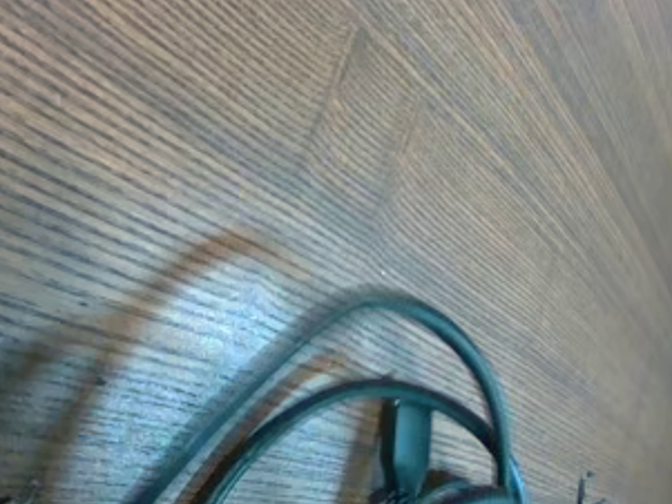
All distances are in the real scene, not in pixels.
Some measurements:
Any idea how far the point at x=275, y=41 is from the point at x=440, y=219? 9.3 centimetres.
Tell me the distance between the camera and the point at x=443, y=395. 25.4 centimetres.
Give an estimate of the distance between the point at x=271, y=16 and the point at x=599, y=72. 20.6 centimetres.
